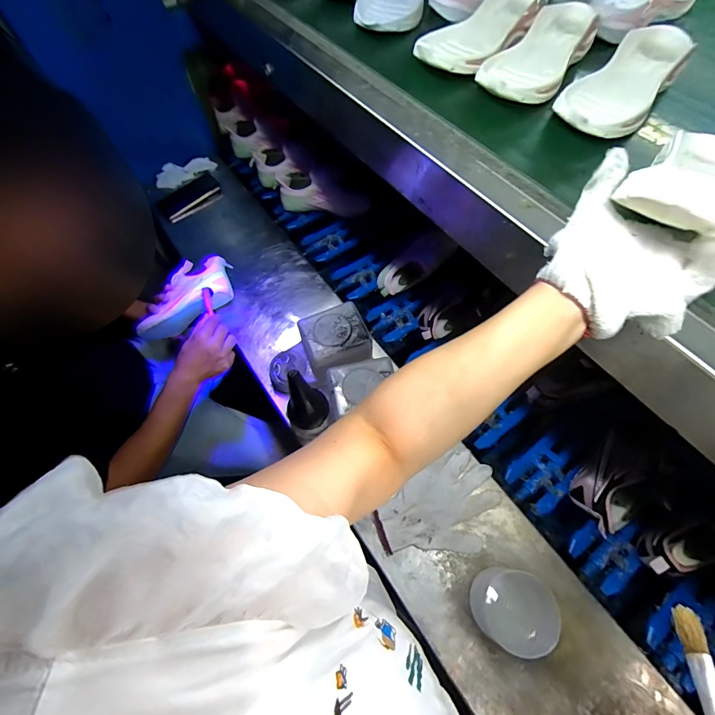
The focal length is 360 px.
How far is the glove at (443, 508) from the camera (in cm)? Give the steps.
Opposite edges: (387, 503), (499, 502)
Physical span across the view ≈ 18.0 cm
Apparent span = √((499 - 387)² + (503 - 502)²) = 112 px
Depth = focal length × physical span / apparent span = 360 × 18.0 / 112 = 57.9 cm
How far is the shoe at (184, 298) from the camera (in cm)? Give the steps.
Opposite edges: (135, 329), (232, 266)
Physical span across the view ≈ 24.6 cm
Apparent span = √((232 - 135)² + (329 - 266)²) = 116 px
Depth = focal length × physical span / apparent span = 360 × 24.6 / 116 = 76.3 cm
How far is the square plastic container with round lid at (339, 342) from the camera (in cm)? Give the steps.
Opposite edges: (305, 353), (367, 329)
Physical span across the view ≈ 12.2 cm
Apparent span = √((367 - 305)² + (353 - 329)²) = 66 px
Depth = focal length × physical span / apparent span = 360 × 12.2 / 66 = 66.5 cm
